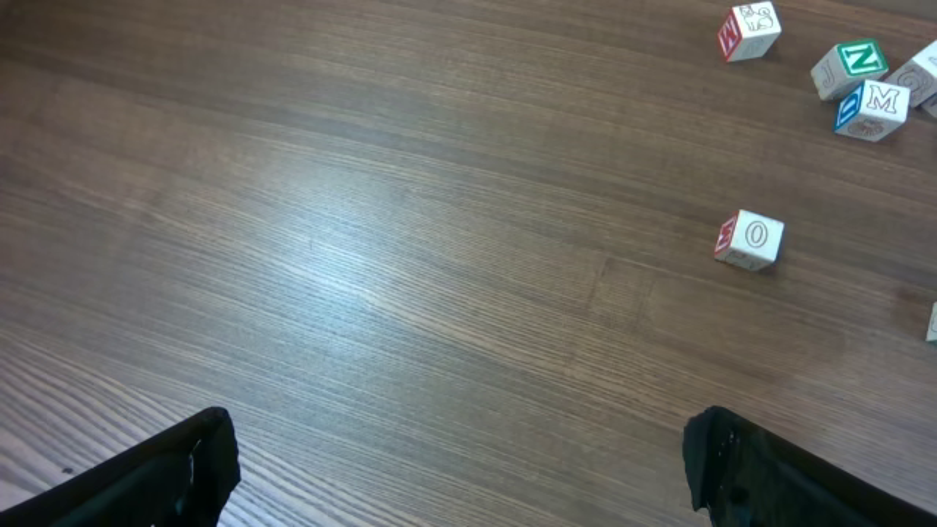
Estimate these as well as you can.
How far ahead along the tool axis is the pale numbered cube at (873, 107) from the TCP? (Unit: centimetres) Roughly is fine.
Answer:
30 centimetres
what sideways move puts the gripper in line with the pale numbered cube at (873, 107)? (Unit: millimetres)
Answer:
right 303 millimetres
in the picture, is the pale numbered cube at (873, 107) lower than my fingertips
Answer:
no
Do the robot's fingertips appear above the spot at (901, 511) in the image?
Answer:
yes
